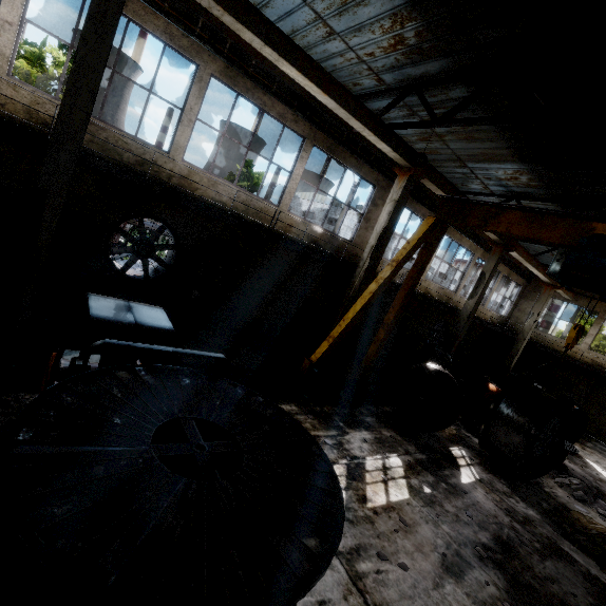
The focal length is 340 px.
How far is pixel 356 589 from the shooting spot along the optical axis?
4.78m

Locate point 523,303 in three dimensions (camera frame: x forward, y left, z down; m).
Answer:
(26.28, -16.92, 0.01)

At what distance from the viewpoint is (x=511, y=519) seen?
27.1 ft

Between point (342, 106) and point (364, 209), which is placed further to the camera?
point (364, 209)

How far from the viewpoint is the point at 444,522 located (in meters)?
7.09

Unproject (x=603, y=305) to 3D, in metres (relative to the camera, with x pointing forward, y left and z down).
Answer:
(22.71, -19.90, 0.15)

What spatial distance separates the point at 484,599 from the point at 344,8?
12.1 metres

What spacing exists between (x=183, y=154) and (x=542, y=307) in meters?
22.3

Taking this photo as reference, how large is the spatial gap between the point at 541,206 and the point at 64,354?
17.7 metres

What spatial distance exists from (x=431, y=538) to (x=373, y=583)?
2.01 meters

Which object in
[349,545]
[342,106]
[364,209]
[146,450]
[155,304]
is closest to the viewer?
[146,450]

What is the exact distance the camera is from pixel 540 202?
14.4 m

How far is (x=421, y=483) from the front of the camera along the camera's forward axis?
26.8 feet

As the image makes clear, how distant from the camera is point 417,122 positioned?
9.24 metres

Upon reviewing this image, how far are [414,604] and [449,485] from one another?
4204 mm

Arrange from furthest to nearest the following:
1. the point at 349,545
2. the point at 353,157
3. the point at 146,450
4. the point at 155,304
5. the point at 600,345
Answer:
the point at 600,345 → the point at 353,157 → the point at 155,304 → the point at 349,545 → the point at 146,450

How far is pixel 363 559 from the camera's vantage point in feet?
17.5

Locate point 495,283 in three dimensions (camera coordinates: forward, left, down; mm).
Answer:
(23473, -13263, -1377)

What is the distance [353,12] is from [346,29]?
2.17 feet

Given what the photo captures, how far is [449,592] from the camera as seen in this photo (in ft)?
17.7

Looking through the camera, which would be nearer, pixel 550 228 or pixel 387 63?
pixel 550 228

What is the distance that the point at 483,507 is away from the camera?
27.1 feet

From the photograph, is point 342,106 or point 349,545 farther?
point 342,106
